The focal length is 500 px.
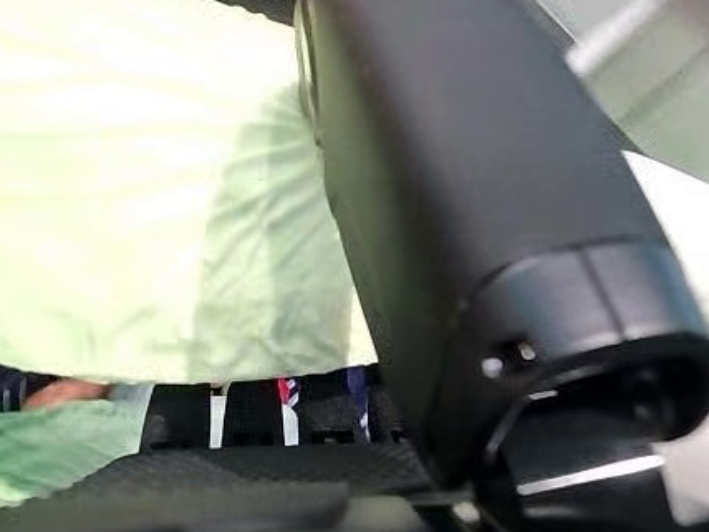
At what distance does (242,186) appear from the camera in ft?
0.370

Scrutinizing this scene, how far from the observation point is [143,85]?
0.111 meters

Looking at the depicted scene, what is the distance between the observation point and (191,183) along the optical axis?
11.1cm

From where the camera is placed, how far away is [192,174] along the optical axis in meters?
0.112

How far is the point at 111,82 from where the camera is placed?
10.9 centimetres

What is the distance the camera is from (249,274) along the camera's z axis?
11.1 cm
